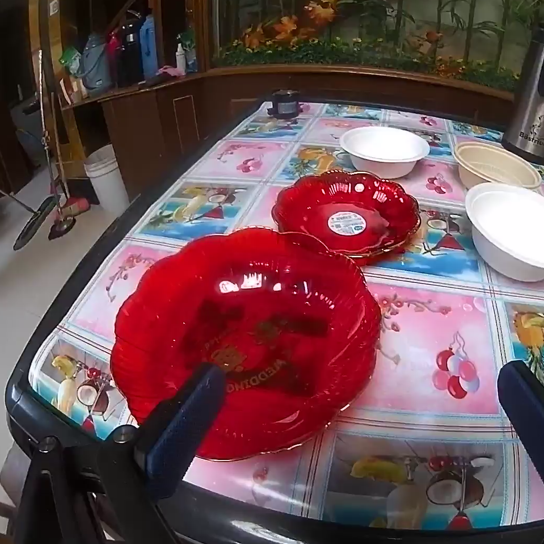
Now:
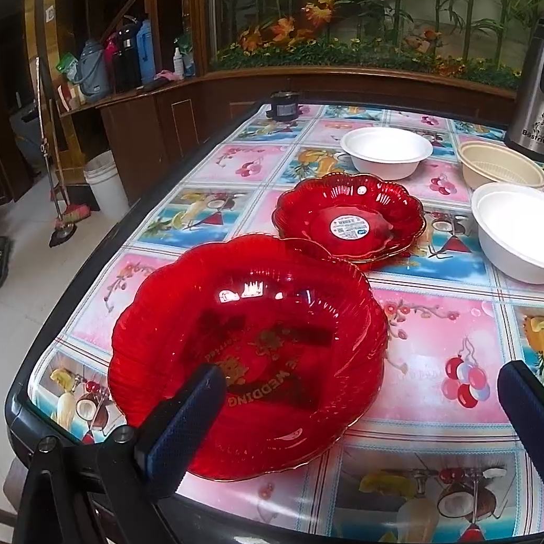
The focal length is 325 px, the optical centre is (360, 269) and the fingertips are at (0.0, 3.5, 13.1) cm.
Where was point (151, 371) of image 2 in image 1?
[152, 357]
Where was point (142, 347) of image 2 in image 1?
[144, 335]
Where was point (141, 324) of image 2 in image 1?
[143, 313]
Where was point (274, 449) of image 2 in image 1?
[269, 433]
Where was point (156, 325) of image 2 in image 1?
[157, 313]
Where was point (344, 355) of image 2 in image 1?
[339, 345]
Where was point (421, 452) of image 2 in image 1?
[411, 440]
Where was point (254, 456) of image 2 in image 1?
[250, 439]
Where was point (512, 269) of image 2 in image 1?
[504, 266]
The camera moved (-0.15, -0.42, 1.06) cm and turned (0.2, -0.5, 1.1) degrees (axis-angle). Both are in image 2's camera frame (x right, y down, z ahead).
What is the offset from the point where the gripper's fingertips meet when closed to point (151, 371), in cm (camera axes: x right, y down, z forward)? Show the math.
Match in image 1: (152, 357)
Lens distortion: too large to triangulate
Estimated depth ≈ 20.4 cm
Right of the camera ≈ -16.2 cm
Down from the camera ≈ 7.9 cm
From the fingertips = (right, down, depth) − fingertips = (-16.2, 7.9, 20.4) − (0.0, 3.5, 13.1) = (-16.2, 4.4, 7.3) cm
If I closed now, would that point be between the fingertips? no
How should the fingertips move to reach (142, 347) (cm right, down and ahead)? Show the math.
Match in image 1: (144, 335)
Lens distortion: too large to triangulate
Estimated depth ≈ 20.8 cm
Right of the camera ≈ -17.2 cm
Down from the camera ≈ 6.2 cm
From the fingertips = (right, down, depth) − fingertips = (-17.2, 6.2, 20.8) − (0.0, 3.5, 13.1) = (-17.2, 2.7, 7.7) cm
If I closed now, would that point be between the fingertips? no
